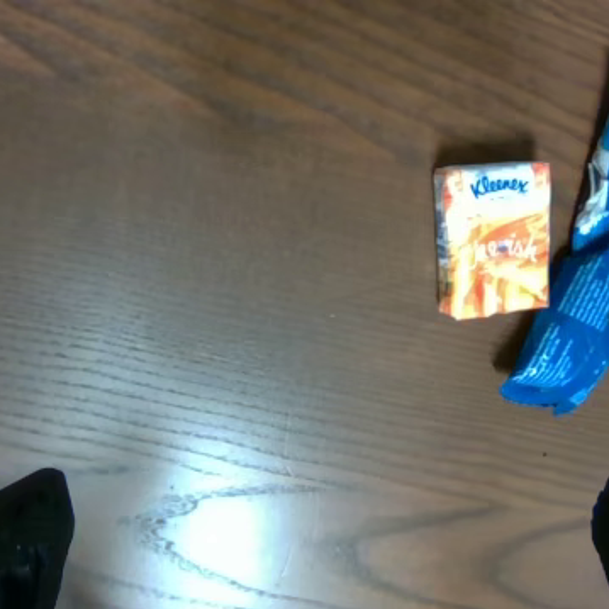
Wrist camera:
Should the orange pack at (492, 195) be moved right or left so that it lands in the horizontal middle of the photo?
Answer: left
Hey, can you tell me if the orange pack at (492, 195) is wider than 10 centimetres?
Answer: nope
